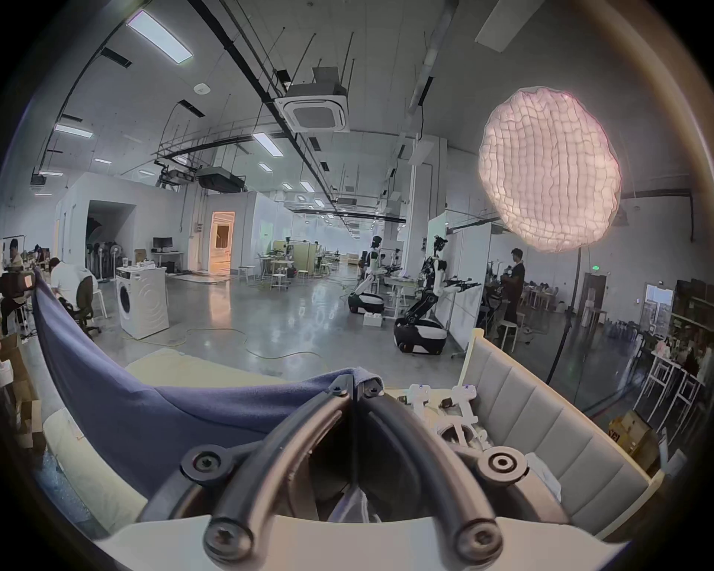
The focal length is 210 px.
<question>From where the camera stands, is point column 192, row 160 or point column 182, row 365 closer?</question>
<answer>Point column 182, row 365.</answer>
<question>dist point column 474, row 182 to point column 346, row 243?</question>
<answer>About 17.2ft.</answer>
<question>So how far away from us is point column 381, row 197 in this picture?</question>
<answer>About 25.2ft.</answer>
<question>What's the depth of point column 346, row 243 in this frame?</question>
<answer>About 24.8ft.</answer>
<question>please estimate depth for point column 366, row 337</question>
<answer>About 10.0ft.</answer>
